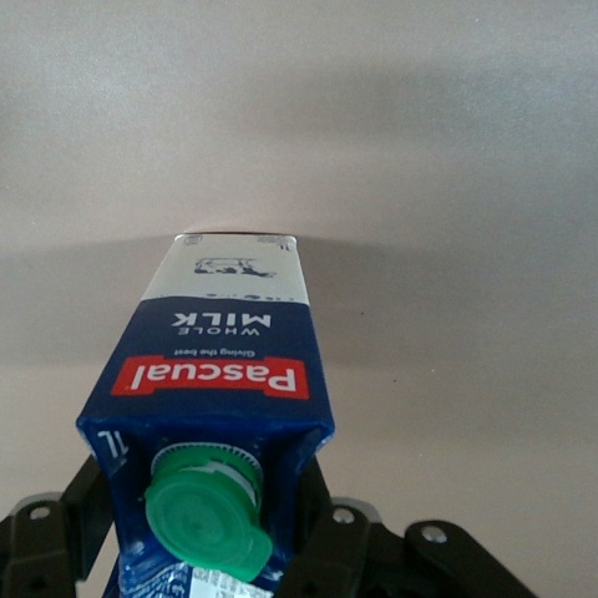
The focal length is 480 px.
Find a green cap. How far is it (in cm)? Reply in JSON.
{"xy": [203, 492], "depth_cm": 11.8}
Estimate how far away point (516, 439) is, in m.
0.354
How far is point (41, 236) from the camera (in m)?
0.305
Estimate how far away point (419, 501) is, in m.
0.381
